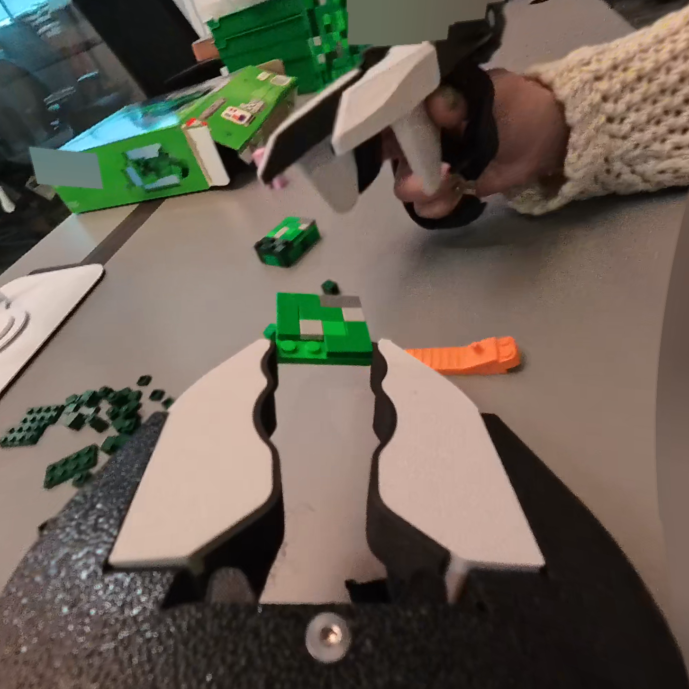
Q1. At what distance from the camera does the point at (652, 248) appear? [centimeters]
A1. 23.8 centimeters.

Q2. Taking depth into account, what's the distance between the point at (652, 248) and the point at (233, 443)? [centimeters]
A2. 26.7 centimeters.

Q3. What depth does the camera see the point at (662, 125) at? [centimeters]
A3. 24.3 centimeters.

